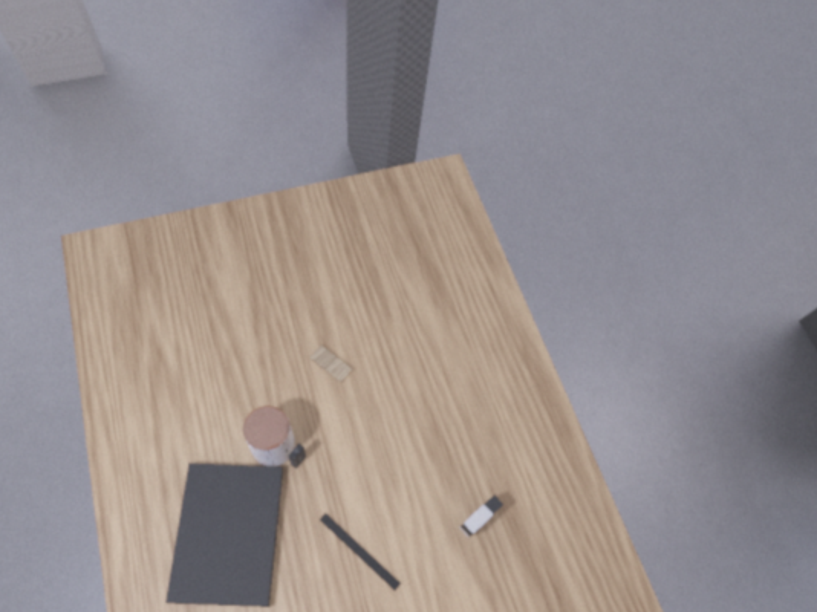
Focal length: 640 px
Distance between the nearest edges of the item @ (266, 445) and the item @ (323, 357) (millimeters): 126
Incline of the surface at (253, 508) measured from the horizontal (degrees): 0
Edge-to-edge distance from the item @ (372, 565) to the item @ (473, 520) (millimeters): 132
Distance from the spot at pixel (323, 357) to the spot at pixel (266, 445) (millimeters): 232
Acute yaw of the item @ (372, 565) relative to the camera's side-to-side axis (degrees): 41
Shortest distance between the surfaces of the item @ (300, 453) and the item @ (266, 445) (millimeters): 9
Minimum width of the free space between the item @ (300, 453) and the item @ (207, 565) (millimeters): 16
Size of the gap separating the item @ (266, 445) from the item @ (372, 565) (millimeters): 111
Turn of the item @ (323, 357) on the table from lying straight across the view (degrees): 38
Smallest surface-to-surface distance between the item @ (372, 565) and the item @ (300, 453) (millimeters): 90
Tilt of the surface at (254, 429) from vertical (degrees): 89
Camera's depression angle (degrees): 61
